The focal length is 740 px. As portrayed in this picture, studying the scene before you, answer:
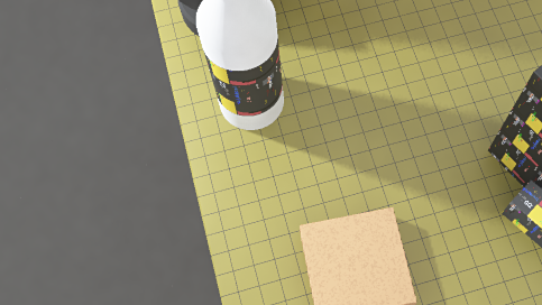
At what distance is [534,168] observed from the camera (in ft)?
2.51

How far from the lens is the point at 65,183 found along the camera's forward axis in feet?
5.95

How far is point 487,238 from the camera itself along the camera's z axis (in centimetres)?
79.8

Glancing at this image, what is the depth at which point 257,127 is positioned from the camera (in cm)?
85.4

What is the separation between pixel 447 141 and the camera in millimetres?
841

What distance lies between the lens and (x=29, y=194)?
1810 millimetres

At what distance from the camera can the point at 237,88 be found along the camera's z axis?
0.76 meters
